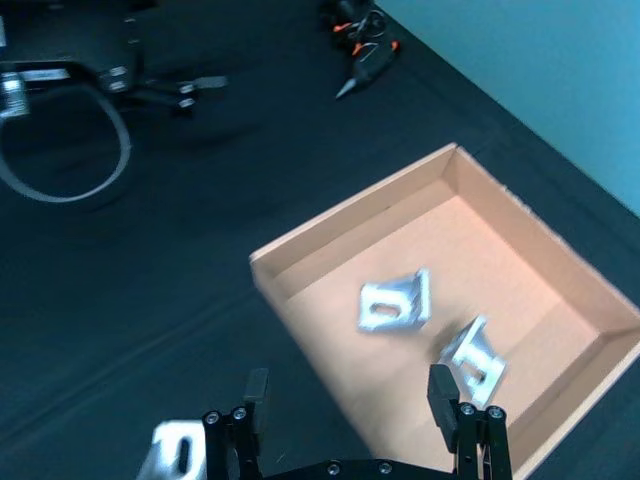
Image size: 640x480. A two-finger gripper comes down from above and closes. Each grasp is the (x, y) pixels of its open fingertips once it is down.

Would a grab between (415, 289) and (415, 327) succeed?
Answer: No

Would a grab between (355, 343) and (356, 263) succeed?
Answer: No

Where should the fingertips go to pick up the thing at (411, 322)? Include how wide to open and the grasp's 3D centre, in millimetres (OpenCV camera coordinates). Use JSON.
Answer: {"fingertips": [[407, 264], [413, 344]], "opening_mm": 64, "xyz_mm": [68, 46, 294]}

